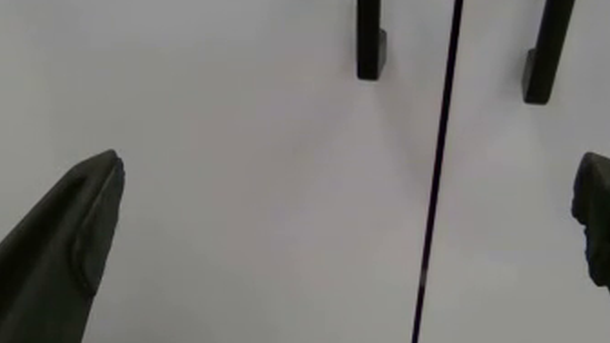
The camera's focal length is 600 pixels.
**Can you tell how far the spot at column 233, row 322 is from the camera? I need it in mm. Don't use digits.**
Four hundred eighty millimetres.

**Length of the straight line joining the spot at column 414, row 325 and the spot at column 305, row 13? I need it in mm. Don't use digits.**
Two hundred forty-one millimetres.

**Which has the larger distance to the camera, the spot at column 305, row 13 or the spot at column 218, row 318?**
The spot at column 218, row 318.

**Estimate how far from the lens the spot at column 414, row 325 is. I need it in mm. Don't use digits.**
Four hundred twenty-five millimetres.

**Checking: how far is the spot at column 284, row 209 from my camera right now? I need it in mm. Don't use digits.**
Three hundred eighty-seven millimetres.

**Tell me the distance from the viewpoint to the spot at column 478, row 156. I need it in mm. Don't use digits.**
Three hundred twenty-four millimetres.

